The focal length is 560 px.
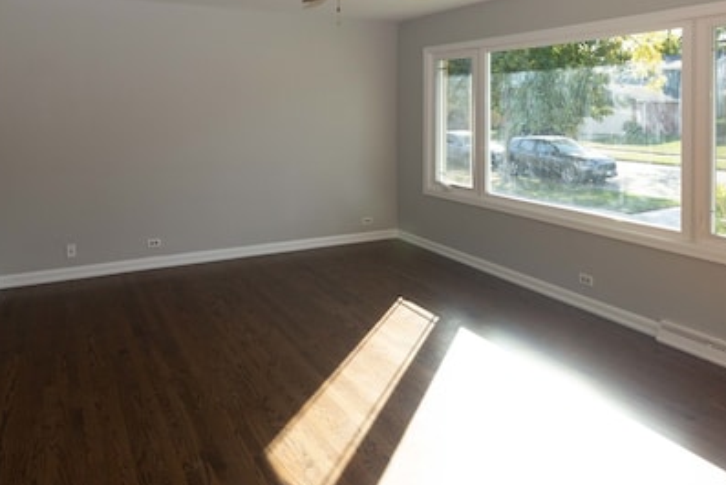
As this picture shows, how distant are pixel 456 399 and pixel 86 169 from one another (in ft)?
12.3

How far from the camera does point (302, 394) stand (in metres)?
3.09

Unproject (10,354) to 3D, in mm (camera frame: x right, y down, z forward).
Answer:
(-2221, 692, 3441)

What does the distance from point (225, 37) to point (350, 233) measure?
2537 mm

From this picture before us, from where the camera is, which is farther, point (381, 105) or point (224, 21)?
point (381, 105)

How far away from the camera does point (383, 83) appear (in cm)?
627

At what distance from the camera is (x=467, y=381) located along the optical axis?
325cm

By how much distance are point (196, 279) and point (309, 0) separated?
2.69m

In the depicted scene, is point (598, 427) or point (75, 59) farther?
point (75, 59)

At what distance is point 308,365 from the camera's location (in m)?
3.43

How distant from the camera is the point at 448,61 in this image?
18.6 ft

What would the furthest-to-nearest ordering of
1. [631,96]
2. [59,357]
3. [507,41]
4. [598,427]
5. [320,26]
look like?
[320,26], [507,41], [631,96], [59,357], [598,427]

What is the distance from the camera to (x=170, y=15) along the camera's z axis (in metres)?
4.91

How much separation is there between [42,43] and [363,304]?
3.48 meters

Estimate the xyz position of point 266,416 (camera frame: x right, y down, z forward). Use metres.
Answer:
(-0.50, 0.86, 2.87)

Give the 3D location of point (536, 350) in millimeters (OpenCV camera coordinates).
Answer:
(1085, 663, 3675)

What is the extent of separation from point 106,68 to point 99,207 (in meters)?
1.26

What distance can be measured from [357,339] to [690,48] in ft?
9.31

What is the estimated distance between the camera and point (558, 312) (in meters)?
4.36

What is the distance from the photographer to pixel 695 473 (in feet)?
8.31

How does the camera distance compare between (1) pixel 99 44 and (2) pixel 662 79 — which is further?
(1) pixel 99 44

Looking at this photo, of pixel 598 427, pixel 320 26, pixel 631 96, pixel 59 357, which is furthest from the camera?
pixel 320 26

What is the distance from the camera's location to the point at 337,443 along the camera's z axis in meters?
2.65
